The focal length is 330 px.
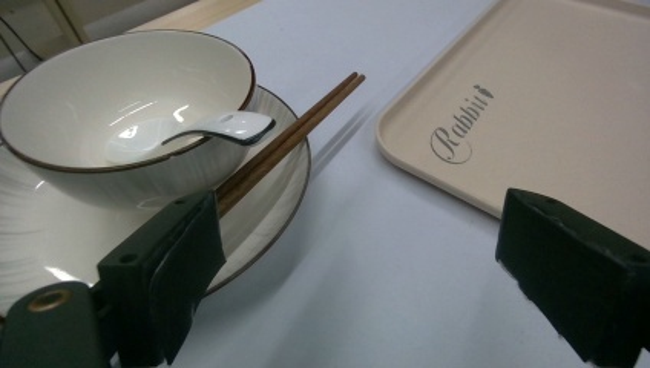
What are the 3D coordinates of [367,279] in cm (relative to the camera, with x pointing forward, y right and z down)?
(17.8, 2.2, 5.1)

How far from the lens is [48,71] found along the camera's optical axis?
17.5 centimetres

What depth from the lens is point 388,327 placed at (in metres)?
0.163

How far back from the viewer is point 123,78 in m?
0.198

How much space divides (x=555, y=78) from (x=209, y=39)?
0.967ft

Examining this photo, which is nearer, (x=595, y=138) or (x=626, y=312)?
(x=626, y=312)

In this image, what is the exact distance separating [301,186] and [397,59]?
0.197 meters

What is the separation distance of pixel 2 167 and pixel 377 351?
0.231m

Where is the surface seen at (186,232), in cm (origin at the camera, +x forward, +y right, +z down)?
(7.4, -3.1, 1.1)

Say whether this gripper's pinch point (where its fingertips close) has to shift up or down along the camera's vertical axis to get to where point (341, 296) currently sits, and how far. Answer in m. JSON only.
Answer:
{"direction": "down", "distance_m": 0.051}

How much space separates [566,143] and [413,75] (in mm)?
132

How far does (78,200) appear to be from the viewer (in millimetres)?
149

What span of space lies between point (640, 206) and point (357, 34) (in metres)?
0.270

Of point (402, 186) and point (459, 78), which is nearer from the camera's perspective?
point (402, 186)

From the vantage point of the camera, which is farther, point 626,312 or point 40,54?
point 40,54

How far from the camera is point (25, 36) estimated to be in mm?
1140

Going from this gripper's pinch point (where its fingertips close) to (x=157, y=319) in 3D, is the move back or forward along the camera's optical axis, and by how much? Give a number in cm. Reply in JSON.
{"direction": "back", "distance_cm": 5.2}

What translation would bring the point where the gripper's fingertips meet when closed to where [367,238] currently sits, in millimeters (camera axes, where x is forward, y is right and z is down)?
(80, 15, 24)

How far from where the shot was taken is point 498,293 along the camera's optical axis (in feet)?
0.574

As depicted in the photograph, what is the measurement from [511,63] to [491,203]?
182 millimetres

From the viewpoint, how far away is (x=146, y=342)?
61 mm

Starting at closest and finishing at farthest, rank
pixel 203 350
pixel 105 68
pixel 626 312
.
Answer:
1. pixel 626 312
2. pixel 203 350
3. pixel 105 68

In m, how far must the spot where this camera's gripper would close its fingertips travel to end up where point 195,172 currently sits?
0.076

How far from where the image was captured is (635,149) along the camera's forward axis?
244mm

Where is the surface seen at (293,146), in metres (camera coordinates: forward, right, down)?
(0.192, -0.018, -0.022)

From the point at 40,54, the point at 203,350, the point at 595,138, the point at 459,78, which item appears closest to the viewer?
the point at 203,350

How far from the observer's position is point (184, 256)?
0.240 feet
